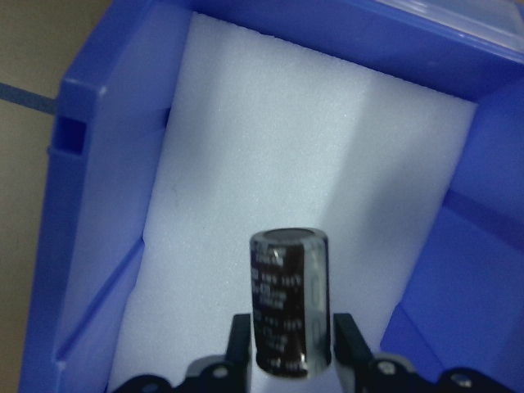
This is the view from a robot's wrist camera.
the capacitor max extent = 5.5 centimeters
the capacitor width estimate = 2.9 centimeters
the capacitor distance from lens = 13.8 centimeters
